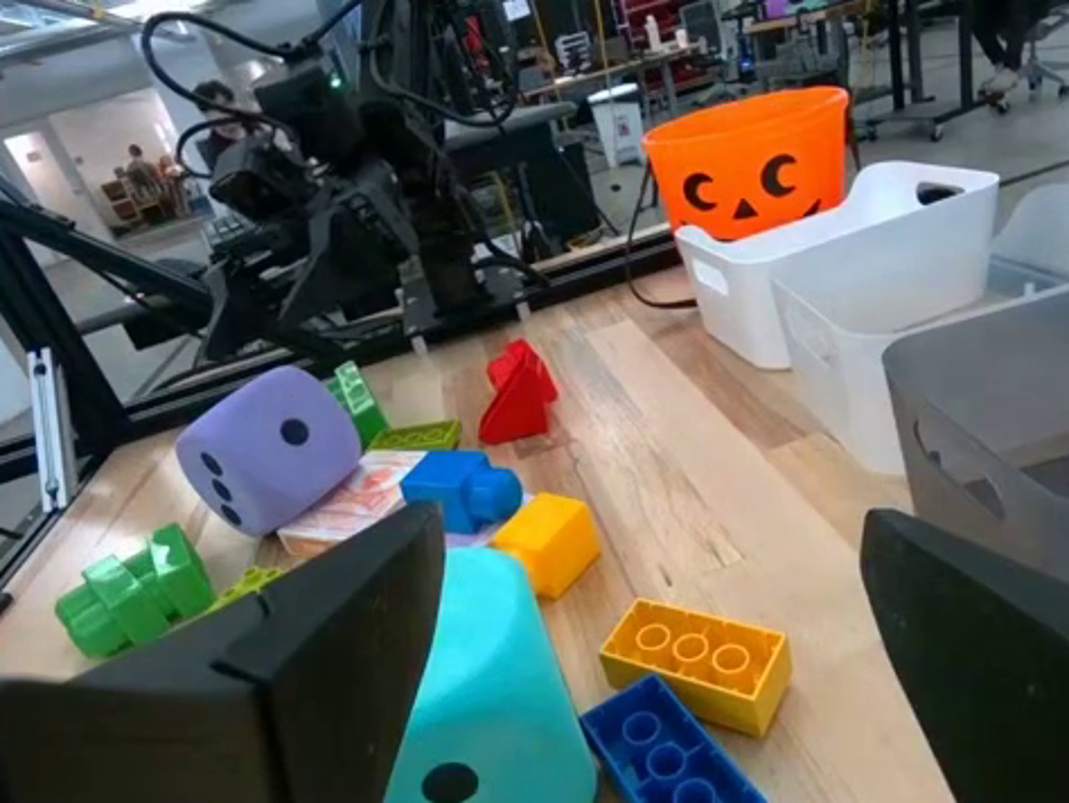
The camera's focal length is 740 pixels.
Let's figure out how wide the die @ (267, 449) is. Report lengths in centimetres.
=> Best guess: 9.4 centimetres.
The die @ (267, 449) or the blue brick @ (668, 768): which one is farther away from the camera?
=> The die.
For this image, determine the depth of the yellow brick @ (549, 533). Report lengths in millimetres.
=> Depth: 345 millimetres.
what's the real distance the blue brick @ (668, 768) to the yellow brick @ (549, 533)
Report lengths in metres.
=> About 0.132 metres.
